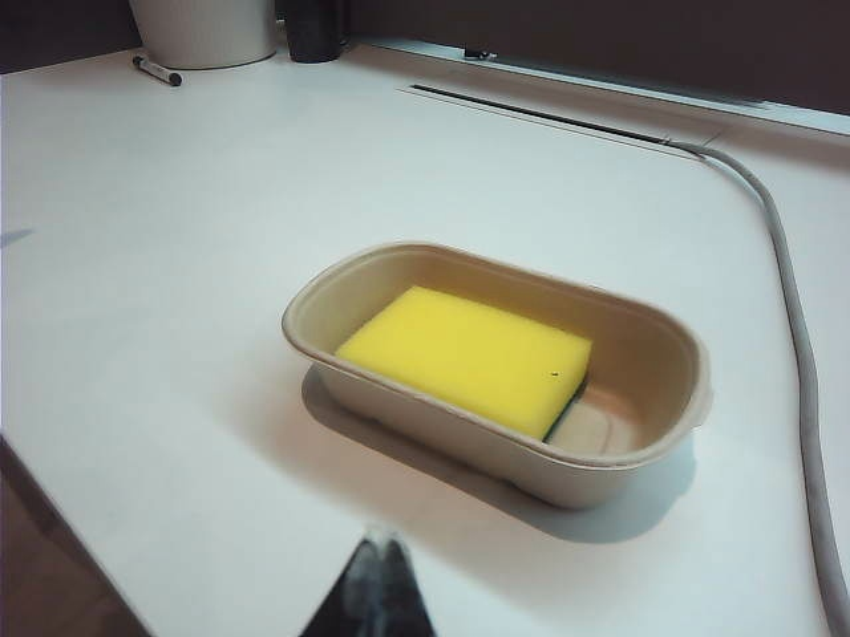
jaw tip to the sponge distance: 17.8 cm
